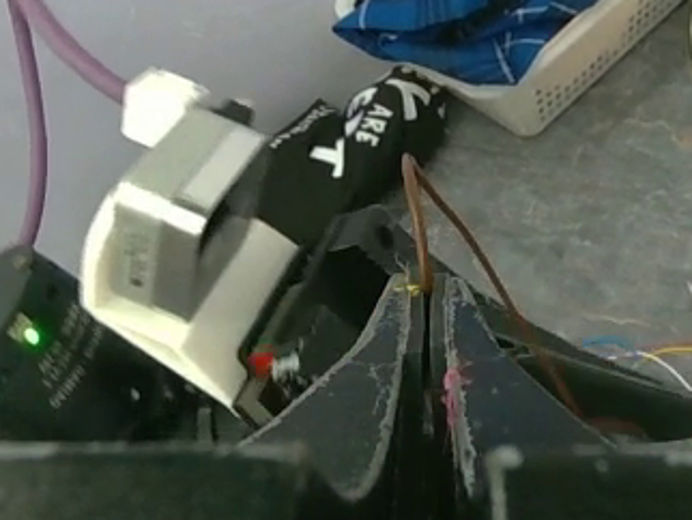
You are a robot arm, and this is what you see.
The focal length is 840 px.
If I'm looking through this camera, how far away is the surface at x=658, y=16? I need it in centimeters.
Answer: Roughly 72.3 cm.
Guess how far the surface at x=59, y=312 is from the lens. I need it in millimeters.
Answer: Roughly 269 mm.
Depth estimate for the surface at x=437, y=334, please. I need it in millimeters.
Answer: Roughly 115 mm.
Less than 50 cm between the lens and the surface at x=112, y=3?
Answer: No.
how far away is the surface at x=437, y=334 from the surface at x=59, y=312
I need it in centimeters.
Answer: Roughly 18.3 cm.
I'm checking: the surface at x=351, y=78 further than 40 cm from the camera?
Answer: Yes.
